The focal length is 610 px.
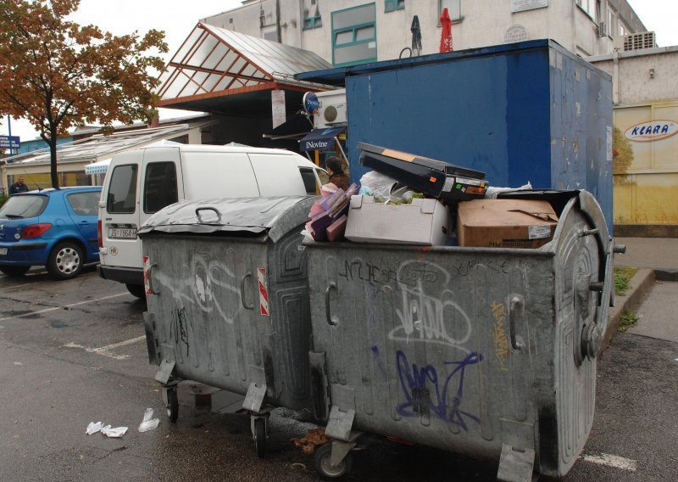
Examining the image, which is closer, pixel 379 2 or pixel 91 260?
pixel 91 260

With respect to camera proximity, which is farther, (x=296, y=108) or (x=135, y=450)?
(x=296, y=108)

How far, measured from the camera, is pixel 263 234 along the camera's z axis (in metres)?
3.79

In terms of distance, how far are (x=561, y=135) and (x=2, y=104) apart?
14.3 meters

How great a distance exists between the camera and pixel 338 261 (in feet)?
11.4

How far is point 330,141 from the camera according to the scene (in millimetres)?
12688

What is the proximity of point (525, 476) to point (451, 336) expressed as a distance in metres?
0.73

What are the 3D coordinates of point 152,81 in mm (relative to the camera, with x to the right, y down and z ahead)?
(-5128, -4404, 16812)

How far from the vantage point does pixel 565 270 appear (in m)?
2.96

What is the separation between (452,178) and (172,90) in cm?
1865

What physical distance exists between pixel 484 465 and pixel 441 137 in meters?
3.63

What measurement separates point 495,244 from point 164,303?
267cm

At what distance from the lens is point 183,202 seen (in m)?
5.01

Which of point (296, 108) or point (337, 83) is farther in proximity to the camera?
point (296, 108)

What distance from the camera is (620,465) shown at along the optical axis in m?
3.59

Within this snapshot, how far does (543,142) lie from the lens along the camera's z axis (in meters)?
5.84

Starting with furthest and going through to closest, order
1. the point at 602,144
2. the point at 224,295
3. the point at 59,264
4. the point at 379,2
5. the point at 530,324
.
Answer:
the point at 379,2 > the point at 59,264 > the point at 602,144 > the point at 224,295 > the point at 530,324

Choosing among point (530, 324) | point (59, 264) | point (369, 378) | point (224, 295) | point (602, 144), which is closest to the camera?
point (530, 324)

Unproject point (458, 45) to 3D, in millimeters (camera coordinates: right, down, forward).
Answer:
(3490, -5686, 17750)

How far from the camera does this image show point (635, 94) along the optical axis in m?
12.8

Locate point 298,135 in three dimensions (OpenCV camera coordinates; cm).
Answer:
(-110, -288, 1667)

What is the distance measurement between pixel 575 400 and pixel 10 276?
1173 centimetres

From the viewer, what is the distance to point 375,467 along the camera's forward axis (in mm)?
3730
